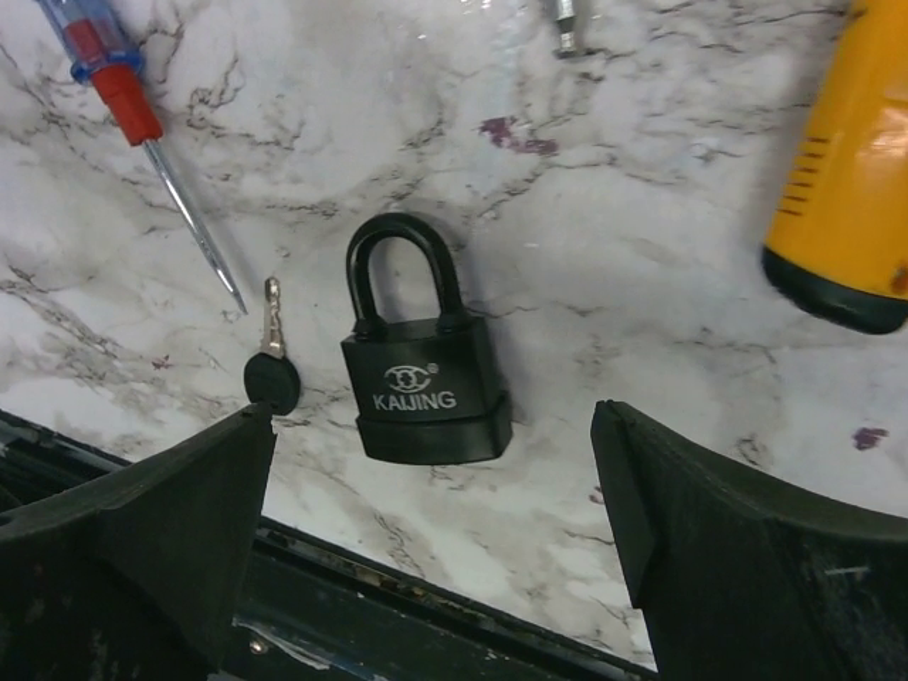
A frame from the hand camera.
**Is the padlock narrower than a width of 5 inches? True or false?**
true

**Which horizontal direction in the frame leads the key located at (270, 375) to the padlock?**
right

